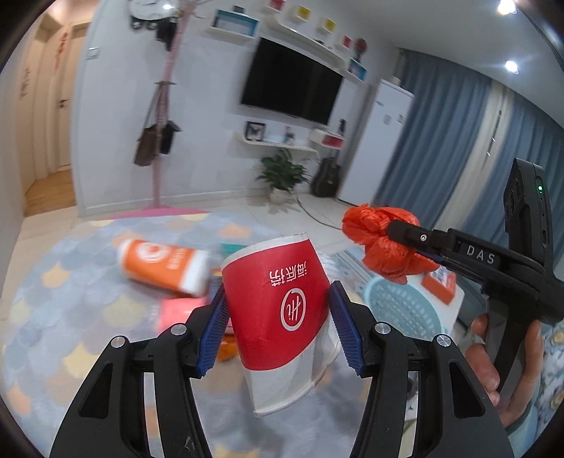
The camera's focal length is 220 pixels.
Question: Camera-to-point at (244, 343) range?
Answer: 9 centimeters

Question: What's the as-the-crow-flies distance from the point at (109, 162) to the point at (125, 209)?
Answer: 42 centimeters

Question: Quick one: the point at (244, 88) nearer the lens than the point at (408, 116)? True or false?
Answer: true

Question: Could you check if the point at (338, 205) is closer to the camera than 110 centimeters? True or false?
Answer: false

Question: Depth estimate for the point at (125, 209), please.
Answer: 142 centimeters

